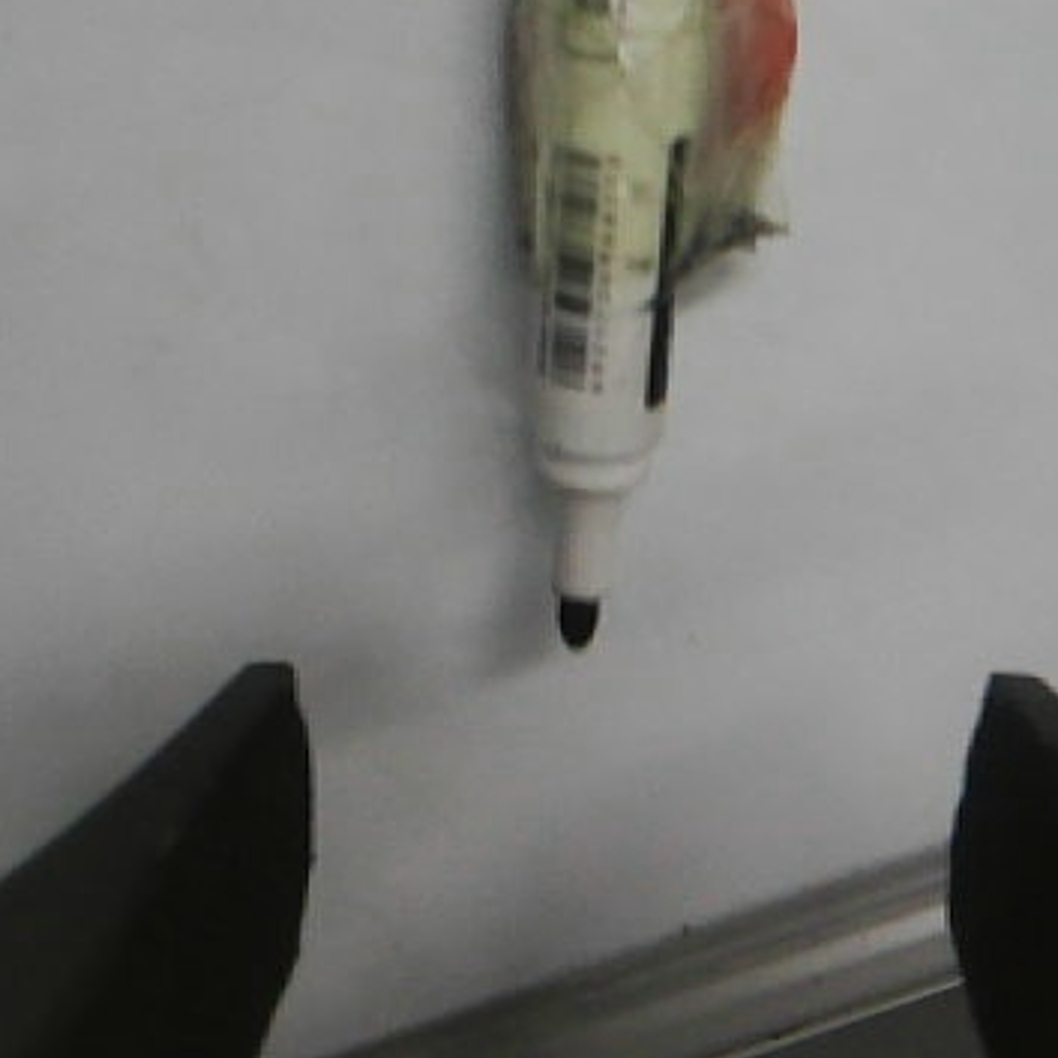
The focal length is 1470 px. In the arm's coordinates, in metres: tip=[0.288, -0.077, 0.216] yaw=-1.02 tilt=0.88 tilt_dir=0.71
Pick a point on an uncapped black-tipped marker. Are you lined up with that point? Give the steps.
Uncapped black-tipped marker: at (600, 235)
Spot straight below the gripper: (752, 953)
Gap right in the picture ≈ -0.004 m
Gap up in the picture ≈ 0.051 m
Picture right, in the arm's axes = (cos(yaw), sin(yaw)) = (cos(-1.02), sin(-1.02)) = (0.523, -0.852)
Picture up, in the arm's axes = (-sin(yaw), cos(yaw)) = (0.852, 0.523)
Move = gap right * picture right + gap up * picture up = -0.004 * (0.523, -0.852) + 0.051 * (0.852, 0.523) = (0.041, 0.030) m
Goal = tip + move = (0.288, -0.077) + (0.041, 0.030) = (0.329, -0.047) m
Distance to move = sqrt(0.041^2 + 0.030^2) = 0.051 m
Lined up (within 0.02 m)? 0.051 >= 0.02, so no
